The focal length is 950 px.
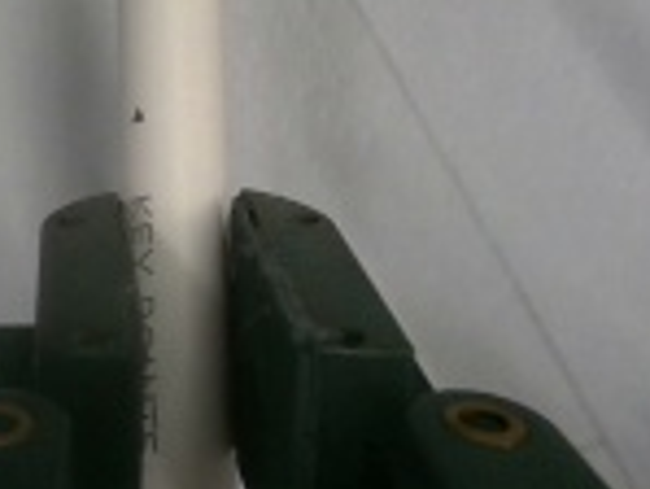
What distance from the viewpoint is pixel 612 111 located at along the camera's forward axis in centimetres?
16.6

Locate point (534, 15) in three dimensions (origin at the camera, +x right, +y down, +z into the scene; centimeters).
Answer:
(3.4, -3.9, 17.1)

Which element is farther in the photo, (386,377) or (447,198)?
(447,198)

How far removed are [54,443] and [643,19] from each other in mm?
141

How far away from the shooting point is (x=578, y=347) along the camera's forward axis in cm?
14.9

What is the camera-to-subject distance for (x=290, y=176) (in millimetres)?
151

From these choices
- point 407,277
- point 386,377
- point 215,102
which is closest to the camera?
point 386,377

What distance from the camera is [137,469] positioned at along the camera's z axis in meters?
0.072

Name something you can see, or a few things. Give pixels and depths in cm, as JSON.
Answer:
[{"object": "white cylindrical marker", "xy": [172, 45], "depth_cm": 9.4}]

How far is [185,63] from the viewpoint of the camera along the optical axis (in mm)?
94

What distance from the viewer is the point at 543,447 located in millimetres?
71

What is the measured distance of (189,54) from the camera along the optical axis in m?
0.094

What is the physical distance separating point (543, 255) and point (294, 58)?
49 mm

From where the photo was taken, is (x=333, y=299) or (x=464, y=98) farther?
(x=464, y=98)

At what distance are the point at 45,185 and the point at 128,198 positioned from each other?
57 mm

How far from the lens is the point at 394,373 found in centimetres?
7.5

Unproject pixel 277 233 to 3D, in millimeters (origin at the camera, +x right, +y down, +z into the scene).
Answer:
(-5, -1, 90)

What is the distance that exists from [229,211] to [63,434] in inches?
1.41
